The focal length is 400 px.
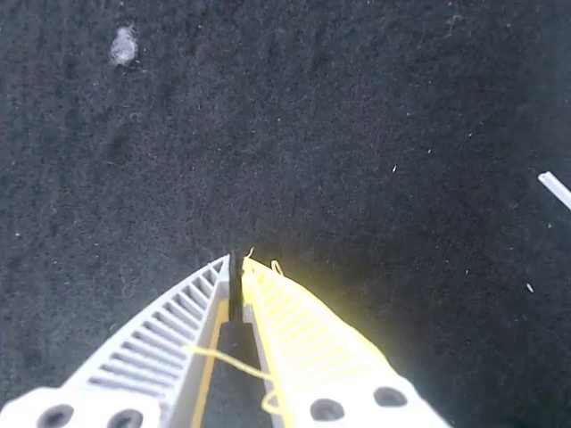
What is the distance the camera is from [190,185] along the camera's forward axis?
14.4 cm

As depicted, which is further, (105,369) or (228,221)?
(228,221)

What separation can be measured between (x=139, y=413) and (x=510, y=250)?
12.5 cm

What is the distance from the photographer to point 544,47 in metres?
0.14

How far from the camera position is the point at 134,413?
70mm

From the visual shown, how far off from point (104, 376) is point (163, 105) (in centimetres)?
9.7

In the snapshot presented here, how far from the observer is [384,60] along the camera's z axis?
14.4 centimetres

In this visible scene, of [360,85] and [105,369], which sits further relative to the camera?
[360,85]

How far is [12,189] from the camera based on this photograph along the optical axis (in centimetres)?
14.7

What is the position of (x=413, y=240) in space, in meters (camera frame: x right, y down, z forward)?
(0.048, 0.011, 0.139)

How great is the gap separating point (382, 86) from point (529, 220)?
6.8 cm

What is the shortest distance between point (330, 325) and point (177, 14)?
0.402 feet

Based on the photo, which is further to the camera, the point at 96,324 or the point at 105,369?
the point at 96,324

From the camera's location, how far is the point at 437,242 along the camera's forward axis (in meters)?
0.14

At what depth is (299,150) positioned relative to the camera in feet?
0.47

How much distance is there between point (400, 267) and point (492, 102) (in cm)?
6.5

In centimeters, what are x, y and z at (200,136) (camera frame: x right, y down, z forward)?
(-2.6, -2.6, 14.5)

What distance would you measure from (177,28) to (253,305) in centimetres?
10.4

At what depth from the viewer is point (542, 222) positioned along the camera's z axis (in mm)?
137

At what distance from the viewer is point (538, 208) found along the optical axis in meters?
0.14

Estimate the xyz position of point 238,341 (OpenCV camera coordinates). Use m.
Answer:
(-0.012, 0.045, 0.139)
